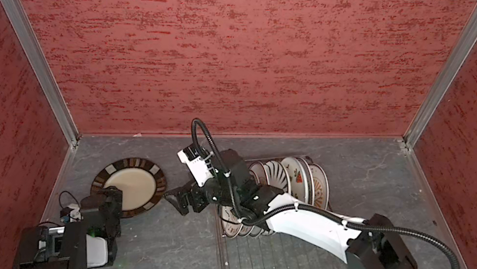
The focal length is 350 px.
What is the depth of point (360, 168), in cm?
117.0
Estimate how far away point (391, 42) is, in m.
1.01
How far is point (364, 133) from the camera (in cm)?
129.2
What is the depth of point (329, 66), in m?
1.06
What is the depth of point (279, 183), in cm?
91.9
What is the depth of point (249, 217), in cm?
67.4
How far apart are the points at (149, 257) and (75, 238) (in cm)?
43.0
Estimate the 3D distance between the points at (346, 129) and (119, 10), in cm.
83.0
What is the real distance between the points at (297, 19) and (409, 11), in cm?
29.7
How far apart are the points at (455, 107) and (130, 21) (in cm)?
97.5
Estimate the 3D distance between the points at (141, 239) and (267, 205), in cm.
47.6
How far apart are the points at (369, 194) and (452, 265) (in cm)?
64.5
